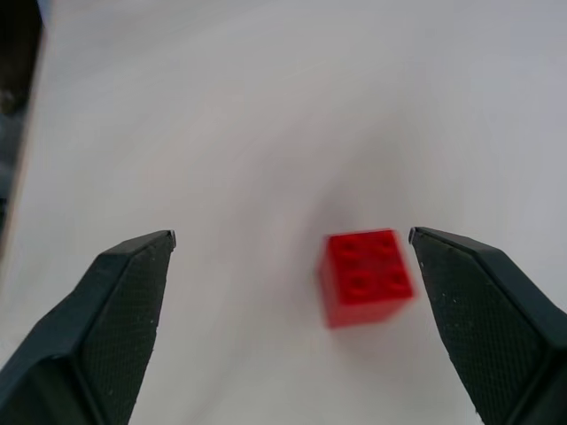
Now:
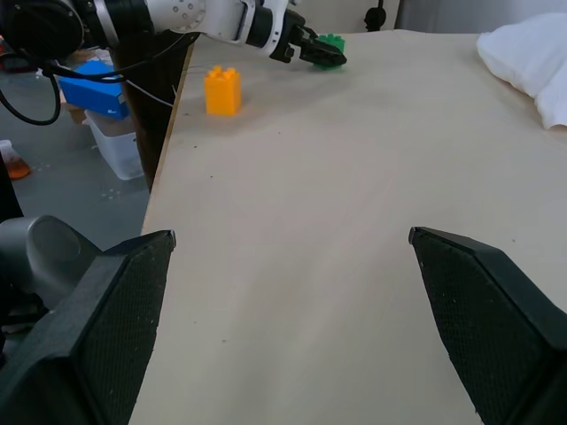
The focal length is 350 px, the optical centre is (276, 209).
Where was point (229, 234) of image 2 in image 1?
[131, 112]
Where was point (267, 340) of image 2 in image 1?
[160, 201]
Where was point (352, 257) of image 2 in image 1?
[243, 128]
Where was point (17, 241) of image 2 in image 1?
out of view
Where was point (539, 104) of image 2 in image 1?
out of view
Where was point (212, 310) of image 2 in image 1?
[114, 180]
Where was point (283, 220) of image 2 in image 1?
[184, 97]
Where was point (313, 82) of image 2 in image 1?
out of view
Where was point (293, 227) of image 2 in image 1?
[193, 102]
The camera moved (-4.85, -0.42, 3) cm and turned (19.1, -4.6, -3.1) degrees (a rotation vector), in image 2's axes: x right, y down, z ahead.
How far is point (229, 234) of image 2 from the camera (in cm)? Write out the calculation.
Same point in image 1: (131, 112)
Lens distortion: small
Corrected for the turn = (131, 112) rotated by (-19.1, 4.6, 3.1) degrees = (170, 226)
Shift in x = 170 - 229 = -59 px
Pixels from centre = 170 - 276 = -106 px
Depth = (focal length · move right - pixels from centre · move ahead) / shift = (350 · (-4.85) - (-106) · 3) / (-59) = (-1697.5 - (-318)) / (-59) = -1379.5 / (-59) = 23.4 cm
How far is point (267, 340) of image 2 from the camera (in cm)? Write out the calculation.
Same point in image 1: (160, 201)
Lens distortion: small
Corrected for the turn = (160, 201) rotated by (-19.1, 4.6, 3.1) degrees = (183, 314)
Shift in x = 183 - 267 = -84 px
Pixels from centre = 183 - 276 = -93 px
Depth = (focal length · move right - pixels from centre · move ahead) / shift = (350 · (-4.85) - (-93) · 3) / (-84) = (-1697.5 - (-279)) / (-84) = -1418.5 / (-84) = 16.9 cm
